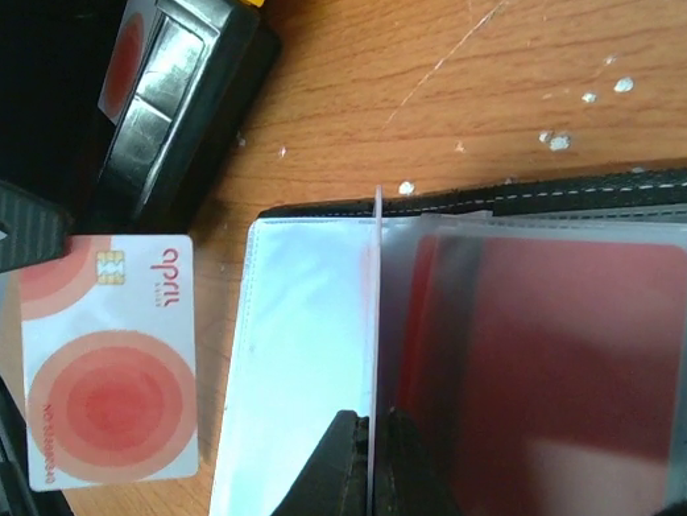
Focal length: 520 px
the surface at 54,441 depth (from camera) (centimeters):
17.6
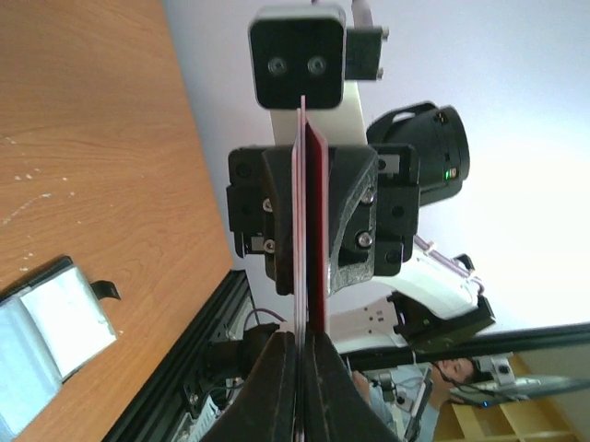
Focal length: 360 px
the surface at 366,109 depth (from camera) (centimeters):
79.4
